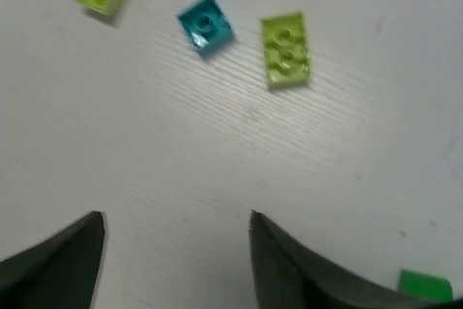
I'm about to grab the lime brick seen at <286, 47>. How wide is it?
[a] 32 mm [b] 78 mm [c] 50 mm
a
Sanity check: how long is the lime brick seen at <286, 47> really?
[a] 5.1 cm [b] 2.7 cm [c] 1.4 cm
a
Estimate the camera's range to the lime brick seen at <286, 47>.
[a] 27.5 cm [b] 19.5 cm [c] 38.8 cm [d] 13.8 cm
a
